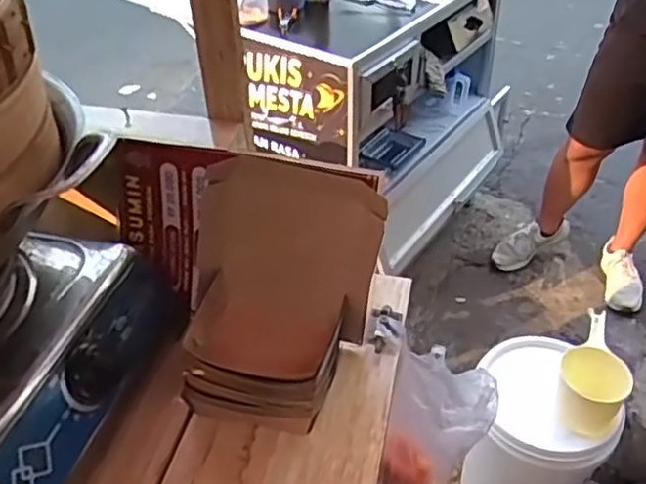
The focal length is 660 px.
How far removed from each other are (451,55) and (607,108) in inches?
17.10

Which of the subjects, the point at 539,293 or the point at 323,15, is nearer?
the point at 323,15

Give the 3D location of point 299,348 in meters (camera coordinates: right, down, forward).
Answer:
(-0.022, 0.105, 0.663)

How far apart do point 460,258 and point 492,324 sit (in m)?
0.302

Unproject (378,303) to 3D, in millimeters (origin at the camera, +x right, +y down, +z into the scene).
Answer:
(70, 76, 818)

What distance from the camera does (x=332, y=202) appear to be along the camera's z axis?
62.8cm

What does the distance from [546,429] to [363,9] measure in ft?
3.589

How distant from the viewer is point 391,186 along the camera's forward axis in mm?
1702

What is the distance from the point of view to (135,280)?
72.0 cm

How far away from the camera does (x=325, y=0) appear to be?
163.7 cm

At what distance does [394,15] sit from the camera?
1.647m

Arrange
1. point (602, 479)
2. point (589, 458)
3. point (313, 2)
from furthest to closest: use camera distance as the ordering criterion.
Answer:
point (313, 2)
point (602, 479)
point (589, 458)

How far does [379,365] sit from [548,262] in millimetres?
1395

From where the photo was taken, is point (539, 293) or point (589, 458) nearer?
point (589, 458)

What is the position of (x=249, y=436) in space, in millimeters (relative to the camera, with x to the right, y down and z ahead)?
(-71, 192, 674)

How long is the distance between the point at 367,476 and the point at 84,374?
0.276m

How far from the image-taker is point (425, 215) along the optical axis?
1795 mm

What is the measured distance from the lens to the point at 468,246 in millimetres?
2084

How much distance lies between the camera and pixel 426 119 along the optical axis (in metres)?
1.900

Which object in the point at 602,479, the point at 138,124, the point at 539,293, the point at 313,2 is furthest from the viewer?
the point at 539,293

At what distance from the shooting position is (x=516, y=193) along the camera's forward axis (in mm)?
2305

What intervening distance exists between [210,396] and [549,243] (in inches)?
62.23

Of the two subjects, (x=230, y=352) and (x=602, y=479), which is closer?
(x=230, y=352)
